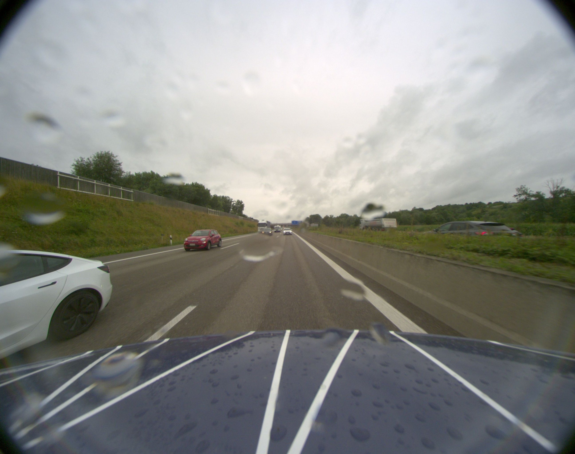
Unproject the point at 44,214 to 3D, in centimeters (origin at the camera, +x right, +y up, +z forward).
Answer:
(-2065, 121, 1709)

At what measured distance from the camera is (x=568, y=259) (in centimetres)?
330

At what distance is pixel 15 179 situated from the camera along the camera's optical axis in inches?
717

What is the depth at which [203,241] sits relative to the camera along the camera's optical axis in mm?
14943

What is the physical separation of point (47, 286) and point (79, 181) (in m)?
31.2

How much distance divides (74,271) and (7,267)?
0.73 metres

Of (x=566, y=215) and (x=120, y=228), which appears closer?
(x=120, y=228)

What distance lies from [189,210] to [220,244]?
34.5 metres

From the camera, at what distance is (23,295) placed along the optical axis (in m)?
2.53

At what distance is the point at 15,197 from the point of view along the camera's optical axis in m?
16.4

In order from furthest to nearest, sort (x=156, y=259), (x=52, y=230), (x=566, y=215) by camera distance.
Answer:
(x=566, y=215)
(x=52, y=230)
(x=156, y=259)

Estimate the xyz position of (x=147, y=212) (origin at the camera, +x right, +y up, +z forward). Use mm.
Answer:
(-21482, 2540, 30728)

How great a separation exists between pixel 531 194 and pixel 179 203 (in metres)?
125

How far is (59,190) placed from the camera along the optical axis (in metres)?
20.9

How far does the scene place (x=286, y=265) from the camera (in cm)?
887

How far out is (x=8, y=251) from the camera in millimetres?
11673

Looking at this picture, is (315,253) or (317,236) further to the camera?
(317,236)

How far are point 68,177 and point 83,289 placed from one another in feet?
98.5

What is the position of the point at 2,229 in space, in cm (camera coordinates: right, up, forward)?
(-1826, 1, 1289)

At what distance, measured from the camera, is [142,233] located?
79.5 ft

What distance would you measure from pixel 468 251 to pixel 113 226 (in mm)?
28359

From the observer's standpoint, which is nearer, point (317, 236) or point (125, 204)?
point (317, 236)

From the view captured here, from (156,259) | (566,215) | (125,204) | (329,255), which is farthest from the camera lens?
(566,215)
